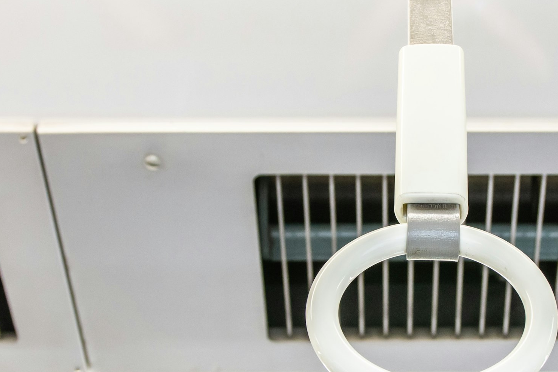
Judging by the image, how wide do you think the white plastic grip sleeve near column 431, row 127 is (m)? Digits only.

0.036

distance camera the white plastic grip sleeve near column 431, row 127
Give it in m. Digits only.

0.519

